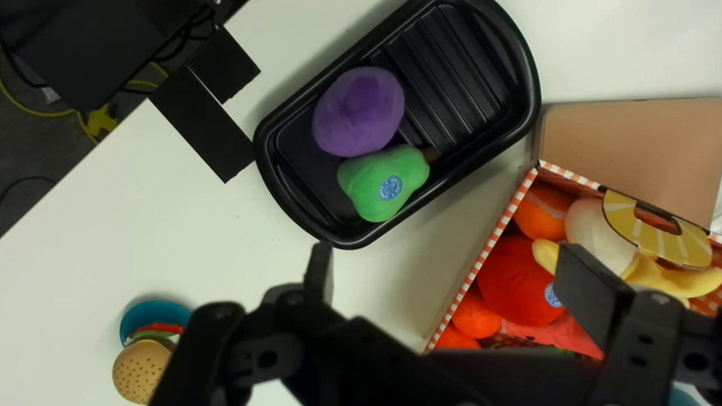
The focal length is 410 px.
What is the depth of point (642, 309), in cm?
10.9
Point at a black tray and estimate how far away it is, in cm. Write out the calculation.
Location: (447, 43)
Edge pixels: (278, 203), (518, 30)
Size in pixels = sqrt((518 - 278)^2 + (203 - 30)^2) = 296 px
Actual size ≈ 26.0 cm
Distance = focal length * actual size / size in pixels = 410 * 26.0 / 296 = 36.0 cm
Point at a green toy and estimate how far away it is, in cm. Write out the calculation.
Location: (379, 176)
Edge pixels: (351, 200), (421, 153)
Size in pixels = sqrt((421 - 351)^2 + (200 - 153)^2) = 84 px
Actual size ≈ 7.5 cm
Distance = focal length * actual size / size in pixels = 410 * 7.5 / 84 = 36.6 cm
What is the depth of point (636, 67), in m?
0.37
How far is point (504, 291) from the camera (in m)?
0.35
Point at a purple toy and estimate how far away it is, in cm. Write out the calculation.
Location: (359, 109)
Edge pixels: (340, 155), (377, 68)
Size in pixels = sqrt((377 - 340)^2 + (155 - 68)^2) = 95 px
Actual size ≈ 7.9 cm
Distance = focal length * actual size / size in pixels = 410 * 7.9 / 95 = 34.1 cm
